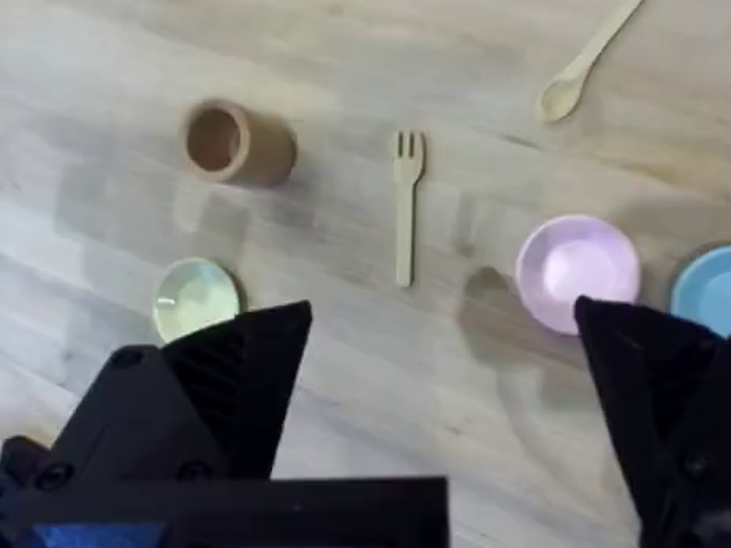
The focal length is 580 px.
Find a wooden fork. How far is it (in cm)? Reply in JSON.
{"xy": [407, 141], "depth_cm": 42.1}
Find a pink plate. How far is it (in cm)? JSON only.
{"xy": [576, 263], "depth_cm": 38.4}
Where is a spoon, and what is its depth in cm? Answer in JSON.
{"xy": [562, 92], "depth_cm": 38.8}
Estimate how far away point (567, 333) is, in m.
0.381
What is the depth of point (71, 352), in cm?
51.8
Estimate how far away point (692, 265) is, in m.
0.360
